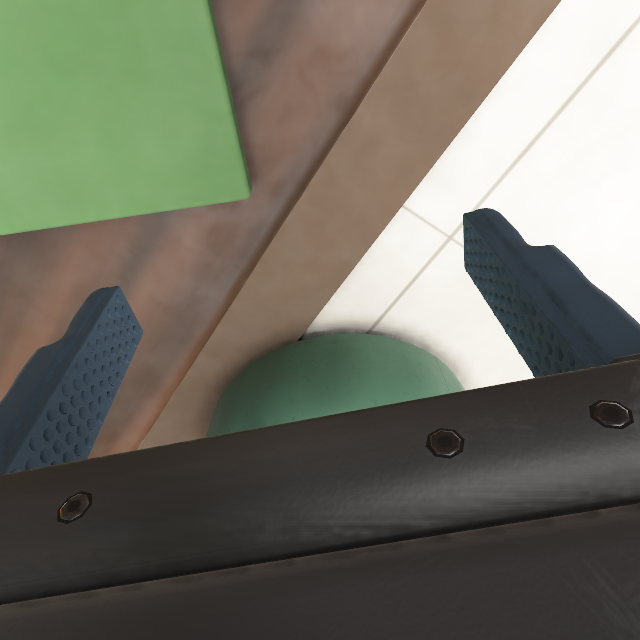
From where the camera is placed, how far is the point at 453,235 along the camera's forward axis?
73.0cm

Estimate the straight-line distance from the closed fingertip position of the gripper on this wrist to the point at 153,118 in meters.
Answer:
0.154

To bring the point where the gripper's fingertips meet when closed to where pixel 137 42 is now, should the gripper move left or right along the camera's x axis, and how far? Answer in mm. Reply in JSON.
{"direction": "left", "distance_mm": 81}

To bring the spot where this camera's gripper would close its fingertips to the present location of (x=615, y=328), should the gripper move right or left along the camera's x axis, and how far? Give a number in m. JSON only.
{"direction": "right", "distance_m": 0.064}

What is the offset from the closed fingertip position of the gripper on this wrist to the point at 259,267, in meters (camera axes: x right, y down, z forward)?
(-0.088, -0.069, 0.584)

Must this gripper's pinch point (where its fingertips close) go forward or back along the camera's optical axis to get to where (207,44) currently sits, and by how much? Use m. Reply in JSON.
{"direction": "forward", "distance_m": 0.076}

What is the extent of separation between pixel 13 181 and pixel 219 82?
131mm

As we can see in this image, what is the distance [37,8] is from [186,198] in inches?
4.22

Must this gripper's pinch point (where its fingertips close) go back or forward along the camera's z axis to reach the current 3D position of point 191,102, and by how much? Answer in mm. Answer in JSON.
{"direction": "forward", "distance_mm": 91}

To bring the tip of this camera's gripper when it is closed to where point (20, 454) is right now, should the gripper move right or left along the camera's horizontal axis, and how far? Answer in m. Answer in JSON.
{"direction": "left", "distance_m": 0.053}

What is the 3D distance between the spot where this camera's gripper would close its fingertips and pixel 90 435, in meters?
0.075

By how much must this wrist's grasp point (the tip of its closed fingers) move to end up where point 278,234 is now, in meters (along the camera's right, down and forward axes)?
(-0.055, -0.116, 0.554)

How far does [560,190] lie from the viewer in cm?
69.7

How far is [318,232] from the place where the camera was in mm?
707

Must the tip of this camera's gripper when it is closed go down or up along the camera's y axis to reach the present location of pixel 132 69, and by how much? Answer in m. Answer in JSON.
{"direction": "up", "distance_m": 0.112}

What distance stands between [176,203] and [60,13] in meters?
0.101

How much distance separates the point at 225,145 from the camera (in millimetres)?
256

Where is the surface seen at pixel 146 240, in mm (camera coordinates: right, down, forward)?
(-114, -52, 304)

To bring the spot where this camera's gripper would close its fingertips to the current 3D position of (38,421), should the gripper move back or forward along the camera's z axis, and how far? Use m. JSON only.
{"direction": "back", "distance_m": 0.050}

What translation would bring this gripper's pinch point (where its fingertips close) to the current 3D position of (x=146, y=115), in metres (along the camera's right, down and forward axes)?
(-0.083, -0.094, 0.093)
